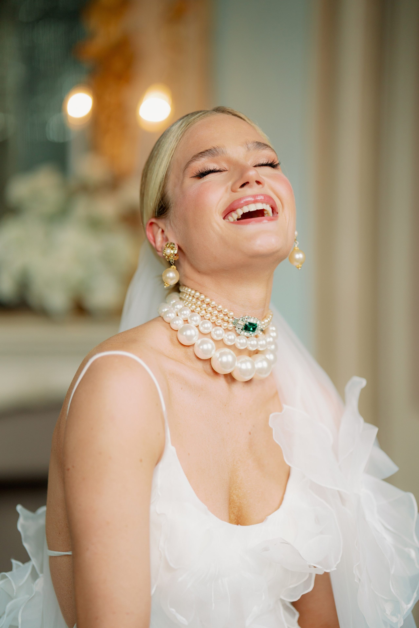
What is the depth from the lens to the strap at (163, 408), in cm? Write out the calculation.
Opposite edges: (161, 393), (47, 554)
Actual size across the view ≈ 21.0 cm
Size in the image = √((161 - 47)² + (554 - 393)²) = 197 px
Focal length ≈ 1480 px
Depth = focal length × actual size / size in the image = 1480 × 21.0 / 197 = 157.8 cm
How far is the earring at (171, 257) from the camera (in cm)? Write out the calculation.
Opposite edges: (171, 242), (171, 285)
Actual size across the view ≈ 4.7 cm
Size in the image = 285 - 242 = 43 px
Depth = focal length × actual size / size in the image = 1480 × 4.7 / 43 = 161.8 cm
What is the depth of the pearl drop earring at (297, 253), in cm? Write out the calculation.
Opposite edges: (295, 230), (300, 269)
Actual size across the view ≈ 4.3 cm
Size in the image = √((300 - 295)² + (269 - 230)²) = 39 px
Depth = focal length × actual size / size in the image = 1480 × 4.3 / 39 = 163.2 cm
